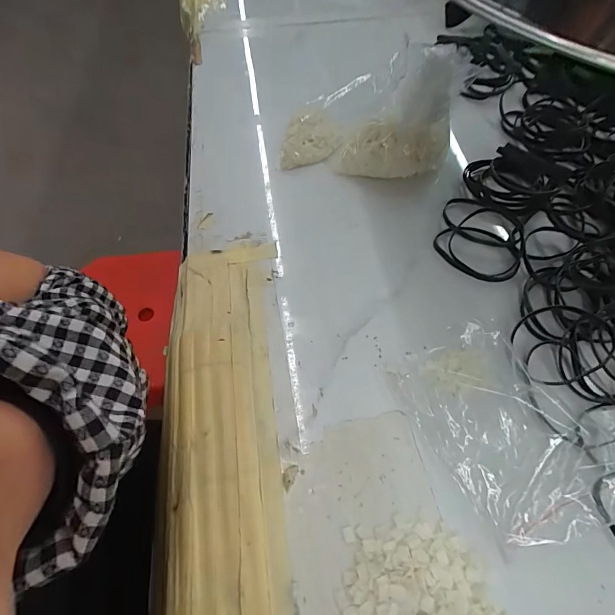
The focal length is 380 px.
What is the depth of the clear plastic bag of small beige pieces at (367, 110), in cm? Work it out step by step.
Opposite edges: (281, 168), (476, 69)
Actual size ≈ 19.7 cm
Size in the image = √((476 − 281)² + (168 − 69)²) = 219 px
Depth = focal length × actual size ÷ size in the image = 380 × 19.7 ÷ 219 = 34.2 cm
